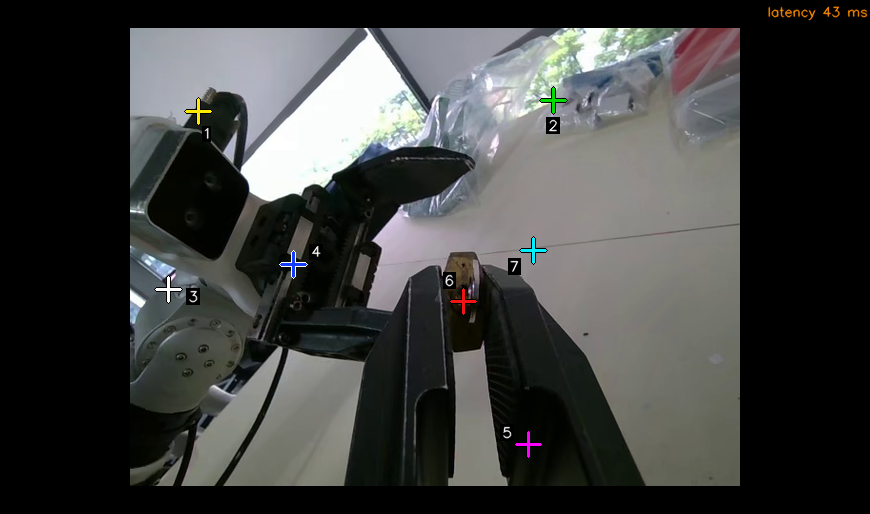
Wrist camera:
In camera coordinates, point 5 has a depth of 64 mm.
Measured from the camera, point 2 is 478 mm away.
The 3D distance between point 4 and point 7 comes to 241 mm.
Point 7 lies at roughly 339 mm from the camera.
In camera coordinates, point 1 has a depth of 152 mm.
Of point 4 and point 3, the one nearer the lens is point 4.
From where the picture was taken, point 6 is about 91 mm away.
